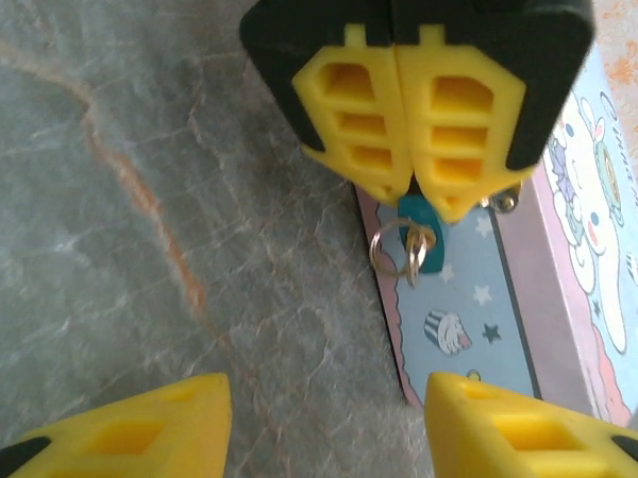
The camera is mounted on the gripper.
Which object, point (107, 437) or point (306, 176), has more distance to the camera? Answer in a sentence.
I'd go with point (306, 176).
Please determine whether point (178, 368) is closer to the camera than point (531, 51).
No.
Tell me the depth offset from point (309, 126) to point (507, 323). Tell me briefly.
By about 2.0 inches.
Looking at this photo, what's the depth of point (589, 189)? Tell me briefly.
Maybe 6.2 inches.
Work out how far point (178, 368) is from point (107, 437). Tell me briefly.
~2.1 inches
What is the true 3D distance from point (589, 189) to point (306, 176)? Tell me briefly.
Estimated: 4.4 inches.
